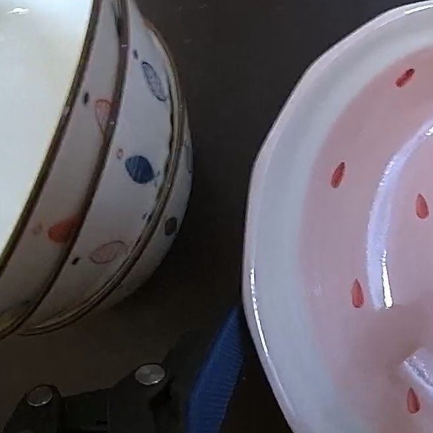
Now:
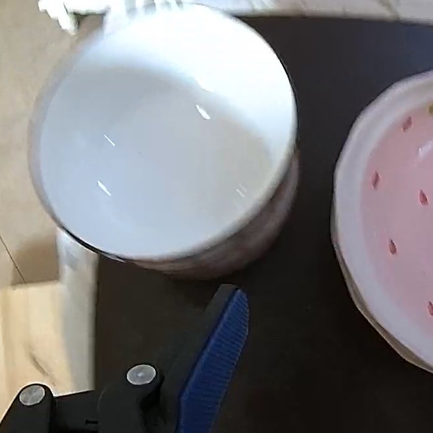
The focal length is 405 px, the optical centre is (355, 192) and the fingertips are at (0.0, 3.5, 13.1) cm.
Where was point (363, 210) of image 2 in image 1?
[305, 220]
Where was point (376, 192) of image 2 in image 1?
[337, 192]
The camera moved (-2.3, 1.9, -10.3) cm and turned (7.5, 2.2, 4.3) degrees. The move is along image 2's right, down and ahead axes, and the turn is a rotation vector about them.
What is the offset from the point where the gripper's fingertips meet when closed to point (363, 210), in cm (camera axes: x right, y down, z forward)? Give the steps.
Match in image 1: (305, 220)
Lens distortion: small
Without the rotation = (305, 220) rotated by (-7.5, -2.2, -4.3) degrees = (292, 279)
Shift in x = 292 − 363 = -71 px
Pixels from centre = 292 − 355 = -63 px
Depth = (focal length × move right − pixels from centre × move ahead) ÷ shift = (405 × (-2.3) − (-63) × (-10.3)) ÷ (-71) = (-931.5 − 648.9) ÷ (-71) = -1580.4 ÷ (-71) = 22.3 cm
Right of the camera = (x − centre x) × depth ÷ focal length = (363 − 355) × 22.3 ÷ 405 = 0.4 cm
Down from the camera = (y − centre y) × depth ÷ focal length = (210 − 192) × 22.3 ÷ 405 = 1.0 cm
Offset = (right, down, depth) − fingertips = (0.4, 1.0, 22.3) − (0.0, 3.5, 13.1) = (0.4, -2.5, 9.2) cm
Between the fingers? no
